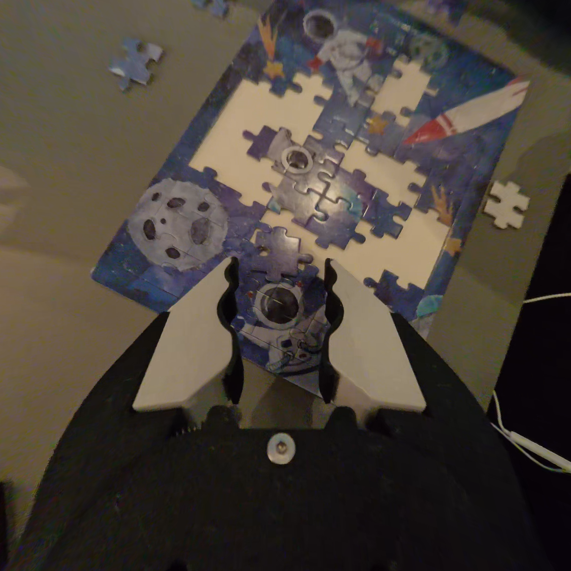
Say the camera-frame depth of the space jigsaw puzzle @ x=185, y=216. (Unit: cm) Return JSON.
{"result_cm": 16.1}
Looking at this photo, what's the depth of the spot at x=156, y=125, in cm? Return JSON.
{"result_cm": 16.7}
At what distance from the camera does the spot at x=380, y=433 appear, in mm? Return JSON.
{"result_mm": 63}
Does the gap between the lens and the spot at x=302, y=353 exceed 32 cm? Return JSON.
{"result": false}
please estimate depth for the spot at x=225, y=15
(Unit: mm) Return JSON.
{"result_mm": 182}
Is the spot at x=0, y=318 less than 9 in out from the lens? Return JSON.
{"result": true}
